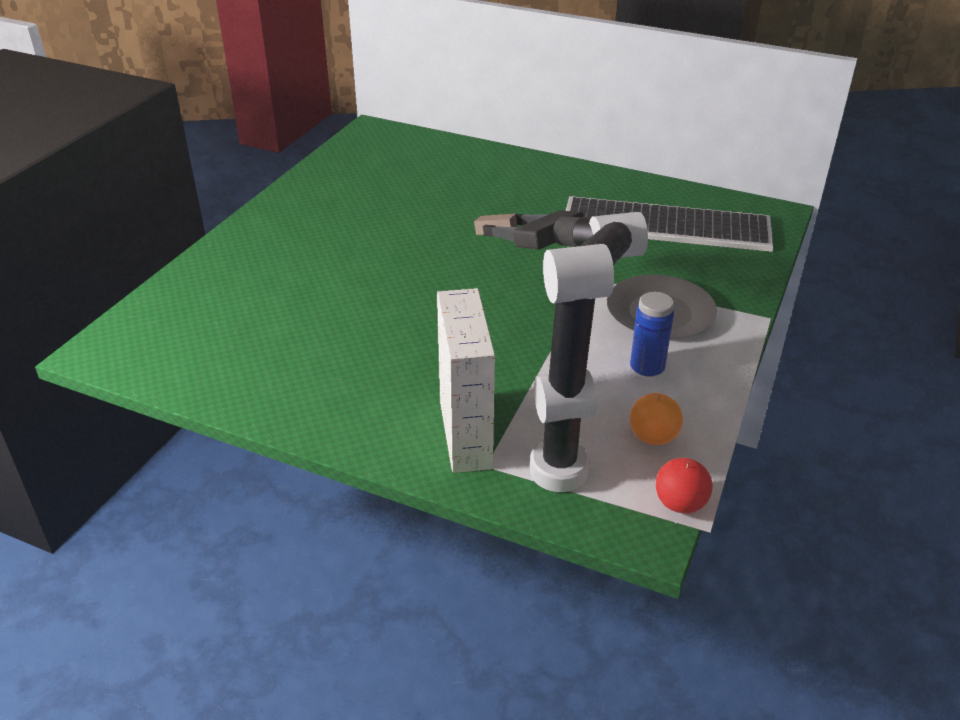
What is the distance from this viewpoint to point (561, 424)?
4.487 feet

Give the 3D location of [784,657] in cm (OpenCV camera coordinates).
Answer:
(65.9, 64.3, 206.4)

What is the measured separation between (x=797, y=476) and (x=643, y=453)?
45.46 inches

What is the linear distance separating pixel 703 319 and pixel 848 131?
2774 mm

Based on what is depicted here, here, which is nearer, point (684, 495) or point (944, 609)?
point (684, 495)

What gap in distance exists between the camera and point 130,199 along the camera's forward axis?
2.202m

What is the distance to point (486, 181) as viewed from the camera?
2.192m

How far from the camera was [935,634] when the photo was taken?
2.112m

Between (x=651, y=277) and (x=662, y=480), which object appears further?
(x=651, y=277)

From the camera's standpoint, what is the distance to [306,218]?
2058mm

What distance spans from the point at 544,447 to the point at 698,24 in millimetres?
2662

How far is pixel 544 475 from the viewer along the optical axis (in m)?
1.417

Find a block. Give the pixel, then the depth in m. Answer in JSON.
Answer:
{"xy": [495, 221], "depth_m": 1.662}

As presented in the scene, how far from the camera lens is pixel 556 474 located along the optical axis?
4.635 ft

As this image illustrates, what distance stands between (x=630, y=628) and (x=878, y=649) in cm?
53.7

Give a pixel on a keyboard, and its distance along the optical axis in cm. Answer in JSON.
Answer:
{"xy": [688, 223], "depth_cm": 201.6}

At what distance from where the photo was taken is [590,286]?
3.919 feet

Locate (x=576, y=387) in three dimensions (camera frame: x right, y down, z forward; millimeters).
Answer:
(134, 38, 1324)

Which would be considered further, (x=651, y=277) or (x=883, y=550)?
(x=883, y=550)
